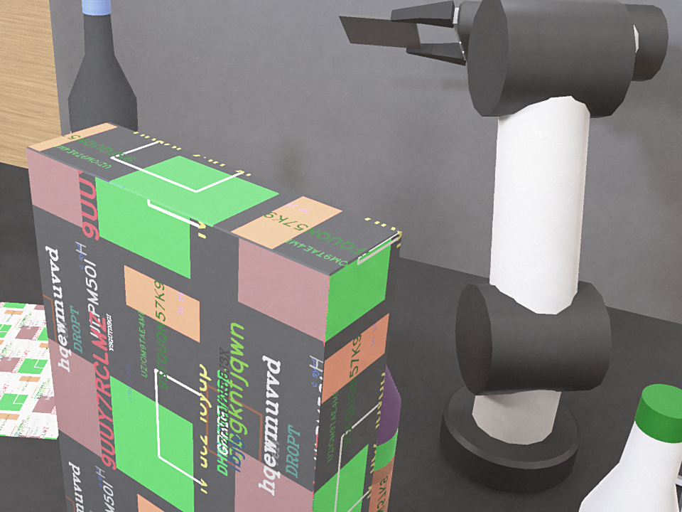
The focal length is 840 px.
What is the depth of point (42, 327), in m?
0.879
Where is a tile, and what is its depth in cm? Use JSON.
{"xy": [380, 31], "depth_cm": 112.0}
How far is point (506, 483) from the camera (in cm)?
70.7
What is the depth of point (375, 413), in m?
0.452
